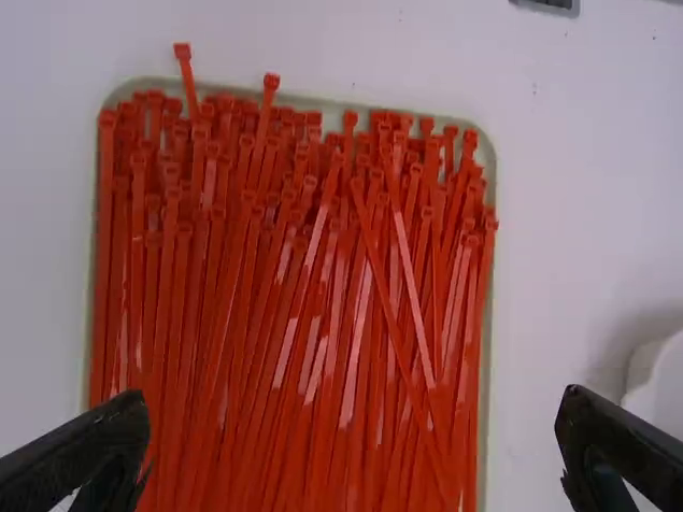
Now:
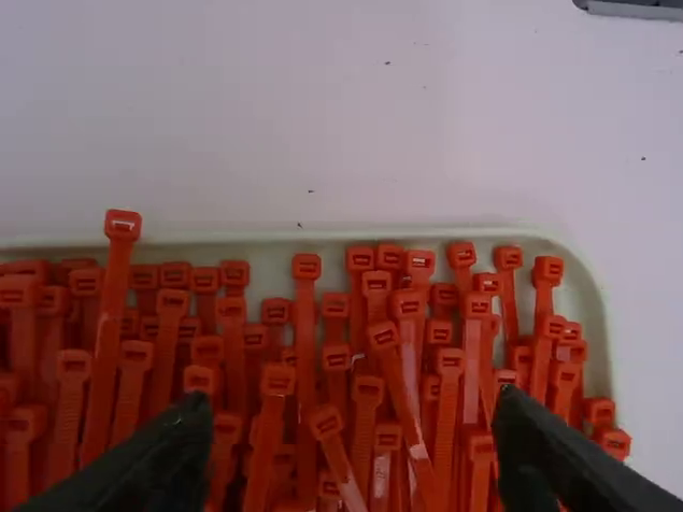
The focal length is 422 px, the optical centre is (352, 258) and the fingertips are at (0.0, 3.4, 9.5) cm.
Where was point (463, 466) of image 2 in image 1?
[417, 220]
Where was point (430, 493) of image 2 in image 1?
[400, 227]
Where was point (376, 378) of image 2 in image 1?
[380, 170]
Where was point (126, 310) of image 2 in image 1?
[268, 128]
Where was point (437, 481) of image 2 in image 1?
[404, 222]
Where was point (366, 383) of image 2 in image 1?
[375, 172]
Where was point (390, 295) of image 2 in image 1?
[391, 133]
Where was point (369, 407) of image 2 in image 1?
[376, 183]
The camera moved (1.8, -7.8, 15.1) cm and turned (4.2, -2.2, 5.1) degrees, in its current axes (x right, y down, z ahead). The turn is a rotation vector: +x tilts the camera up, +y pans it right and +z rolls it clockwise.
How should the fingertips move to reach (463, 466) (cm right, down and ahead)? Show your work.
Match in image 1: (417, 220)
Lens distortion: small
Corrected for the turn = (417, 220) rotated by (-4.2, 2.2, -5.1) degrees = (431, 244)
Disparity in y = 244 - 466 = -222 px
Pixels from centre = 244 - 258 = -14 px
Depth = (focal length * move down - pixels from centre * move ahead) / disparity = (422 * (-7.8) - (-14) * 15.1) / (-222) = (-3291.6 - (-211.4)) / (-222) = -3080.2 / (-222) = 13.9 cm
Right of the camera = (x - centre x) * depth / focal length = (463 - 352) * 13.9 / 422 = 3.7 cm
Down from the camera = (y - centre y) * depth / focal length = (466 - 258) * 13.9 / 422 = 6.9 cm
Offset = (right, down, depth) - fingertips = (3.7, 6.9, 13.9) - (0.0, 3.4, 9.5) = (3.7, 3.5, 4.4) cm
Between the fingers? no
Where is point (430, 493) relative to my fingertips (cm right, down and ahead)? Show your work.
Match in image 1: (400, 227)
Lens distortion: small
Corrected for the turn = (400, 227) rotated by (-4.2, 2.2, -5.1) degrees = (415, 253)
Disparity in y = 253 - 493 = -240 px
Pixels from centre = 253 - 258 = -5 px
Depth = (focal length * move down - pixels from centre * move ahead) / disparity = (422 * (-7.8) - (-5) * 15.1) / (-240) = (-3291.6 - (-75.5)) / (-240) = -3216.1 / (-240) = 13.4 cm
Right of the camera = (x - centre x) * depth / focal length = (430 - 352) * 13.4 / 422 = 2.5 cm
Down from the camera = (y - centre y) * depth / focal length = (493 - 258) * 13.4 / 422 = 7.5 cm
Offset = (right, down, depth) - fingertips = (2.5, 7.5, 13.4) - (0.0, 3.4, 9.5) = (2.5, 4.1, 3.9) cm
Between the fingers? no
